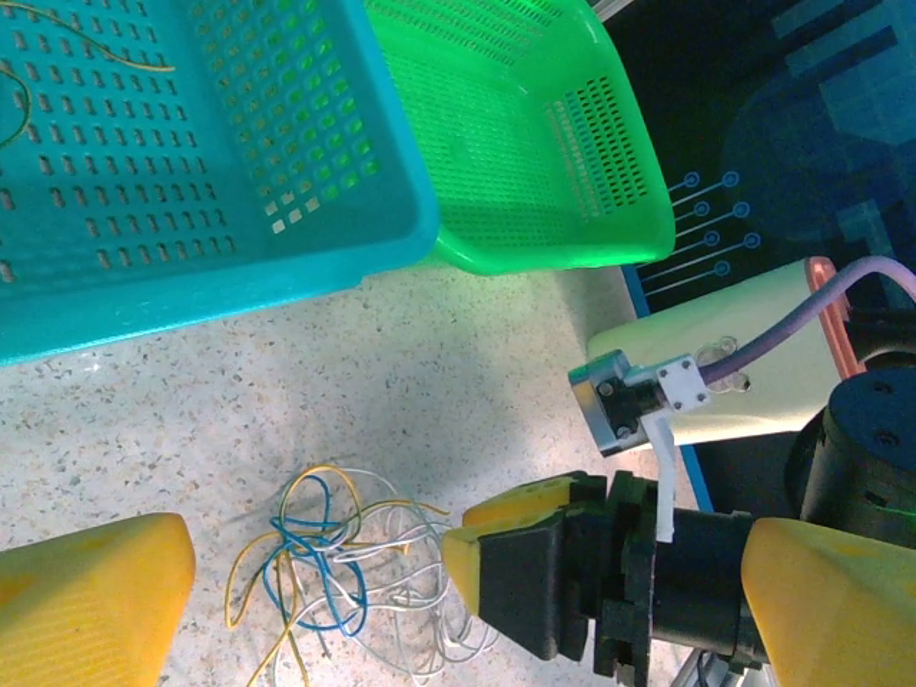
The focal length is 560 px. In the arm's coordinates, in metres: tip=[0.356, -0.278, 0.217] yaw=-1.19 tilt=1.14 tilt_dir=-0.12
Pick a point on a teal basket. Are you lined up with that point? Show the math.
Teal basket: at (244, 179)
Spot straight below the gripper: (100, 576)
Error right in the picture ≈ 0.013 m
Error up in the picture ≈ 0.202 m
Picture right, in the arm's axes = (cos(yaw), sin(yaw)) = (cos(-1.19), sin(-1.19)) = (0.372, -0.928)
Picture up, in the arm's axes = (-sin(yaw), cos(yaw)) = (0.928, 0.372)
Move = error right × picture right + error up × picture up = 0.013 × (0.372, -0.928) + 0.202 × (0.928, 0.372) = (0.192, 0.063) m
New position = tip + move = (0.356, -0.278) + (0.192, 0.063) = (0.548, -0.215) m
Length of the move = √(0.192² + 0.063²) = 0.202 m
Lined up (within 0.02 m)? 0.202 ≥ 0.02, so no
